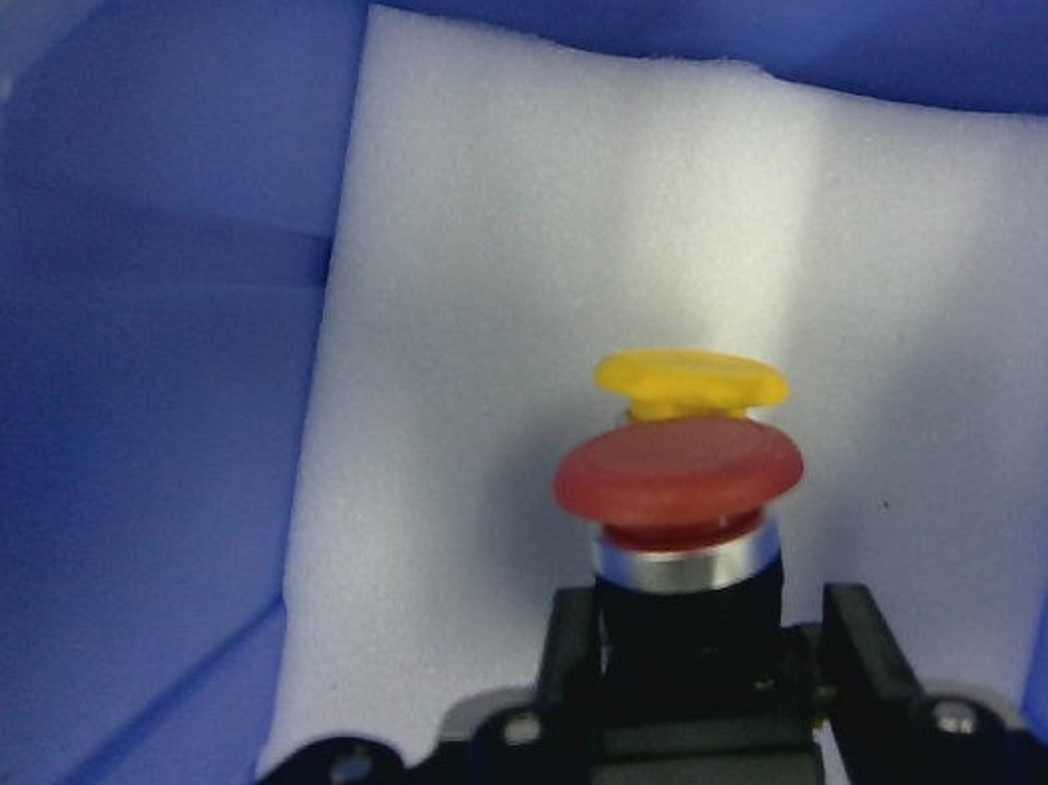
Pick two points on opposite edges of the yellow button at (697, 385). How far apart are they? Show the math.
True size ~ 3.6 cm
Edge pixels: (598, 385), (786, 385)
Size in the image = 786 - 598 = 188 px
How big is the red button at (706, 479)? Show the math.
True size ~ 4.1 cm
Edge pixels: (556, 494), (802, 470)
Size in the image = sqrt((802 - 556)**2 + (494 - 470)**2) = 247 px
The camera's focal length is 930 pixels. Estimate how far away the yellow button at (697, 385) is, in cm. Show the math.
Depth = focal length * true size / size in the image = 930 * 3.6 / 188 = 17.8 cm
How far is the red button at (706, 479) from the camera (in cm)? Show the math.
Depth = focal length * true size / size in the image = 930 * 4.1 / 247 = 15.4 cm
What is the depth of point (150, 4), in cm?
12.6
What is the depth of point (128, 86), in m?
0.124
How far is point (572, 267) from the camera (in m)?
0.210
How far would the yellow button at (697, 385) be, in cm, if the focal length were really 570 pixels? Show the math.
Depth = focal length * true size / size in the image = 570 * 3.6 / 188 = 10.9 cm
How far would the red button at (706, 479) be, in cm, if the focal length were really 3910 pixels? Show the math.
Depth = focal length * true size / size in the image = 3910 * 4.1 / 247 = 64.9 cm
